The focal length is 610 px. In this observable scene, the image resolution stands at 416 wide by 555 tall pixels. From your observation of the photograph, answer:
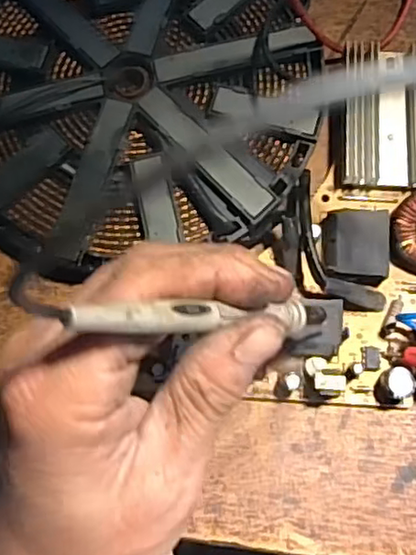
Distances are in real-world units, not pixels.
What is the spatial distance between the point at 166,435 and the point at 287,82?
0.576ft

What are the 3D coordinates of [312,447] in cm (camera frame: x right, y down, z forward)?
(4.5, 7.2, 26.7)

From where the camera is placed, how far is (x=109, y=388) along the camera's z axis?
0.583 ft

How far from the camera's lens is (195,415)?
0.191m

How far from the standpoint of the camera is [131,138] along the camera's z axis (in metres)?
0.285

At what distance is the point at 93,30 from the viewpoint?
0.953 ft

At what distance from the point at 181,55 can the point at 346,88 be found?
0.263ft

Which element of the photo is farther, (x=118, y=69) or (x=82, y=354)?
(x=118, y=69)

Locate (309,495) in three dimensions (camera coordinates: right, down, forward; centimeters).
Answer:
(4.2, 9.1, 26.4)

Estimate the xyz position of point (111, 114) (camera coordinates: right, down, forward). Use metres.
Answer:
(-0.045, -0.076, 0.281)

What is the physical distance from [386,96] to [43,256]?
177 millimetres

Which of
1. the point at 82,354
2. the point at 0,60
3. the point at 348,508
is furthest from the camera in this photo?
the point at 0,60

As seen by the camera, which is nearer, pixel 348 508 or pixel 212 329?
pixel 212 329

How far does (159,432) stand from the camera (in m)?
0.192

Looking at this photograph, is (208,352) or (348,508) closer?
(208,352)

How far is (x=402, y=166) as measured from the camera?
276 millimetres

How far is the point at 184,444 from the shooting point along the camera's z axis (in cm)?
19.0

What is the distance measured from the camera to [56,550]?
190 mm

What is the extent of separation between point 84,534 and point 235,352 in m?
0.069

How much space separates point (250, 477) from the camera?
267 mm

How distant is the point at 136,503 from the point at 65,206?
14.1cm

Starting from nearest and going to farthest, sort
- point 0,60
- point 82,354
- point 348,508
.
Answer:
1. point 82,354
2. point 348,508
3. point 0,60

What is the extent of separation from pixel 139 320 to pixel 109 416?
0.115 ft
